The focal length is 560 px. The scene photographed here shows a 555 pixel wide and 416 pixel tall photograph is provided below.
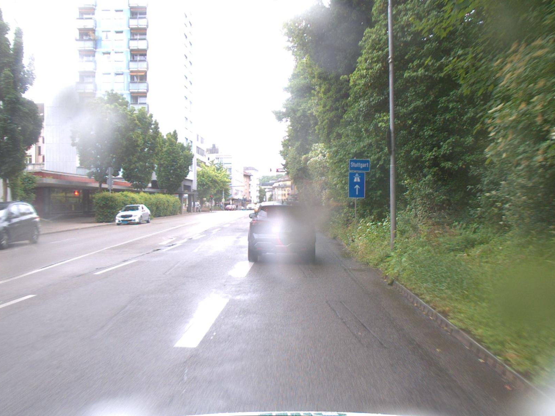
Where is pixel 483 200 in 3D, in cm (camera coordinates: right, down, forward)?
(458, -15, 1247)

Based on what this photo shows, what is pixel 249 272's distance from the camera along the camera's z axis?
13.5m

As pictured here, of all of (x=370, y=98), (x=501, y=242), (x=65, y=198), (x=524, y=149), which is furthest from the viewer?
(x=65, y=198)

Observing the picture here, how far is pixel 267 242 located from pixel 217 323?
22.7 feet

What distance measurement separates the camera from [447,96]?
14.1 m

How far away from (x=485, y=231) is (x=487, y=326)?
249 inches

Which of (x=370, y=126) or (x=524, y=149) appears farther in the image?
(x=370, y=126)

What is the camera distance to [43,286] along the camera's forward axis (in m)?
10.2

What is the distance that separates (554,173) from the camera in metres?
8.62

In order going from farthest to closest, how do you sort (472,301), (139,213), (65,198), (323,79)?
(65,198)
(139,213)
(323,79)
(472,301)

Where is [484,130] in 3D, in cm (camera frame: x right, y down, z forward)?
(460, -164, 1250)

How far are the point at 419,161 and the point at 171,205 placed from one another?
179ft

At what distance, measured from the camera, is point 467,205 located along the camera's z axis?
13.5m

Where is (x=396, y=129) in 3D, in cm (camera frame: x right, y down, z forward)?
(283, -177, 1327)

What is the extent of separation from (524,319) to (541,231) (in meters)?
4.47

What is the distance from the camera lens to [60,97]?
76.9 meters

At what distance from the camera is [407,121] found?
1377 cm

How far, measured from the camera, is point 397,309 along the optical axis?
328 inches

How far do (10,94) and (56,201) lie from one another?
28.4 m

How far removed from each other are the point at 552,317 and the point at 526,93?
3.72 m

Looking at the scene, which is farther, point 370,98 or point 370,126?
point 370,126

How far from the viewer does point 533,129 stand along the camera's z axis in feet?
26.2

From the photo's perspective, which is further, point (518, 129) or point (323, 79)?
point (323, 79)
